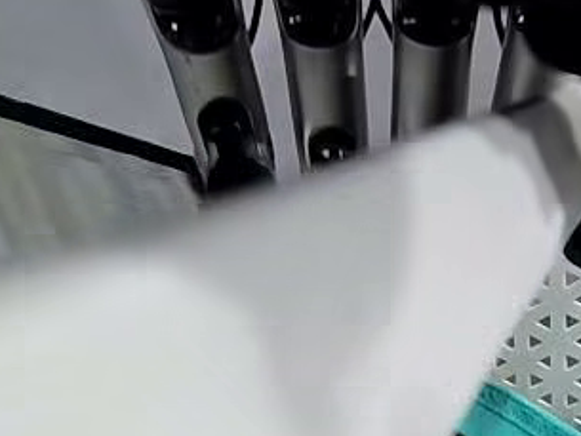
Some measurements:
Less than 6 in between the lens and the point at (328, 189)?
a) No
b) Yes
b) Yes
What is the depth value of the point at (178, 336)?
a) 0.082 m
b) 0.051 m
b) 0.051 m
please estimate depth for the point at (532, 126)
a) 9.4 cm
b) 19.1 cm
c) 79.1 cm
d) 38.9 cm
a) 9.4 cm
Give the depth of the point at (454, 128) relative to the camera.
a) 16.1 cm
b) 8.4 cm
b) 8.4 cm
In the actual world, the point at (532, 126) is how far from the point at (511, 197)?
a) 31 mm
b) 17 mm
b) 17 mm
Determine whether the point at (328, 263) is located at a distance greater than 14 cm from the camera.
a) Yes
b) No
b) No
